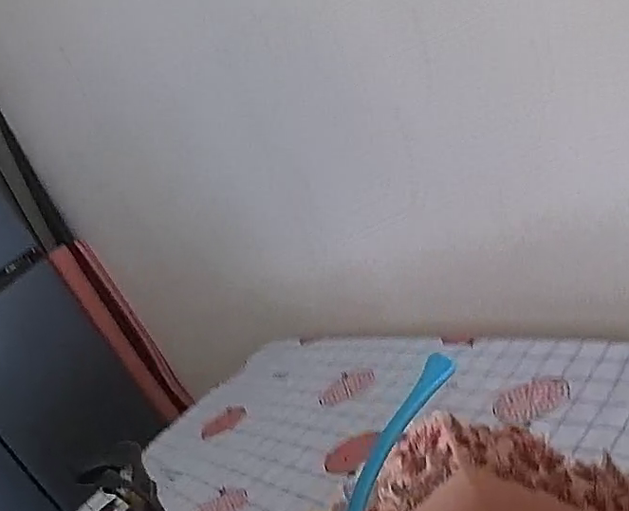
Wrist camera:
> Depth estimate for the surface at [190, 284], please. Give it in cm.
About 126 centimetres.
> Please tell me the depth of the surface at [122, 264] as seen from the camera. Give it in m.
About 1.52 metres.
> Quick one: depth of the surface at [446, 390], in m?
About 0.57 metres.
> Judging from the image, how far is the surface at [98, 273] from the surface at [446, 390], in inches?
About 52 inches.
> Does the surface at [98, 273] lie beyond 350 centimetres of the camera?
No.
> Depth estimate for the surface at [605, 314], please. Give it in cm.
About 55 centimetres.
